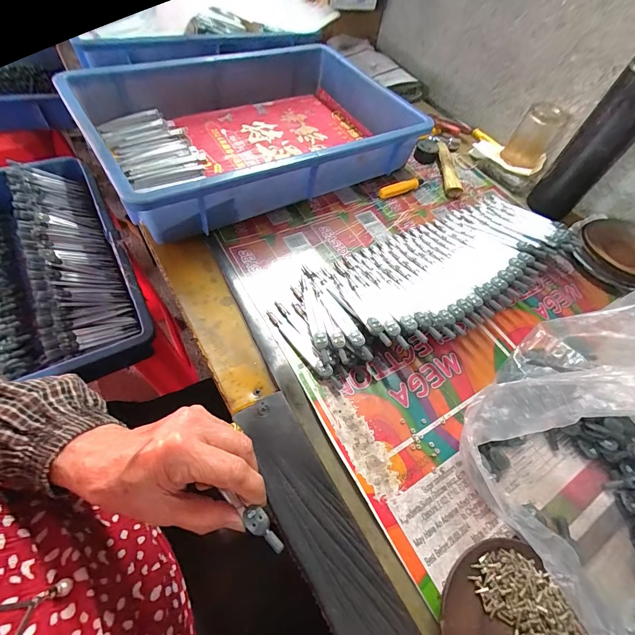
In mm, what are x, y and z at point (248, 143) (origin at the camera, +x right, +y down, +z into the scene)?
(-105, -268, 503)

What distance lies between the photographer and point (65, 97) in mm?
390

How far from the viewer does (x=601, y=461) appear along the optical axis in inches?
12.08

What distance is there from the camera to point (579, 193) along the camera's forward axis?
1.572 feet

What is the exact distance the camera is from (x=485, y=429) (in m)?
0.290

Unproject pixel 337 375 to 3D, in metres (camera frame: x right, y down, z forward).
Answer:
(0.019, 0.057, 0.319)

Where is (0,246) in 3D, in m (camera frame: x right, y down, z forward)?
(-0.488, -0.109, 0.503)

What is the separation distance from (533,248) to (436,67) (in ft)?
1.522

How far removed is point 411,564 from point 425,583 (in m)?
0.014

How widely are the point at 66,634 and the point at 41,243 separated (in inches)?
19.09

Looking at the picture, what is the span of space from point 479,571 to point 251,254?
14.23 inches

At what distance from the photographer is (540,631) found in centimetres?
22.8

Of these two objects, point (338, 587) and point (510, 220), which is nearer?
point (338, 587)

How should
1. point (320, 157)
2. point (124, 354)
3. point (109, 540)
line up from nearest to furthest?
point (109, 540) < point (320, 157) < point (124, 354)

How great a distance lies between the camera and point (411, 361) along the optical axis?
34.4 cm

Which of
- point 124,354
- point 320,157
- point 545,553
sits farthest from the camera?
point 124,354

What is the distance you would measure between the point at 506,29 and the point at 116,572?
84.5cm

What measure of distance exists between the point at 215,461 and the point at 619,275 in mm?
547

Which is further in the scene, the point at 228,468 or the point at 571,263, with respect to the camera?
the point at 571,263

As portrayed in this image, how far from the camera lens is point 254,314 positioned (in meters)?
0.346

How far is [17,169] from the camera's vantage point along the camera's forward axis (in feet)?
1.771

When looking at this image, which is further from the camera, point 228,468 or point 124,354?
point 124,354

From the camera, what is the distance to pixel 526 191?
534 mm
